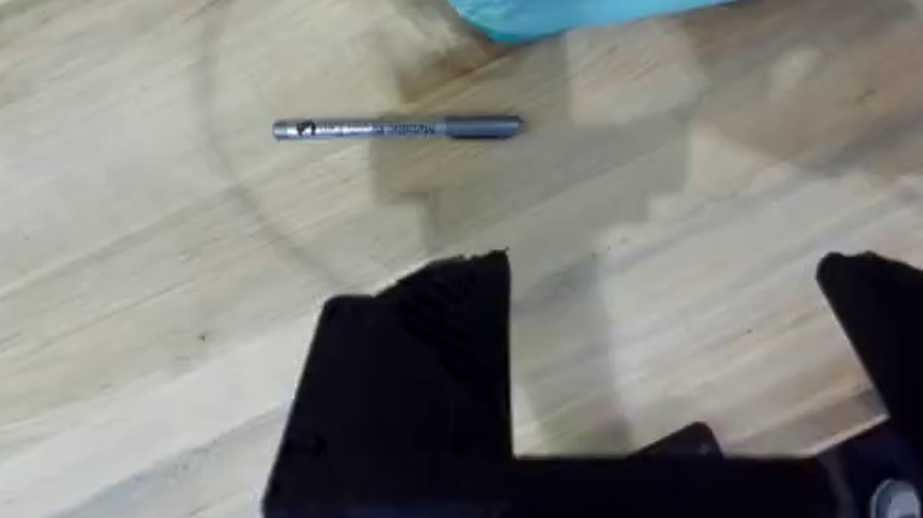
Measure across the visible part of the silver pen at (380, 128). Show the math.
True size: about 14.4 cm
Edge pixels: (273, 129), (522, 127)
Size in pixels = sqrt((522 - 273)^2 + (129 - 127)^2) = 249 px
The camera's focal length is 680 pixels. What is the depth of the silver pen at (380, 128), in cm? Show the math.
Depth = focal length * true size / size in pixels = 680 * 14.4 / 249 = 39.3 cm
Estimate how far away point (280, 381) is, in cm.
43.3
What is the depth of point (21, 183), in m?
0.38
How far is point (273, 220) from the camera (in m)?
0.41
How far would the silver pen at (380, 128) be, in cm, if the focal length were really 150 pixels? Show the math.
Depth = focal length * true size / size in pixels = 150 * 14.4 / 249 = 8.7 cm
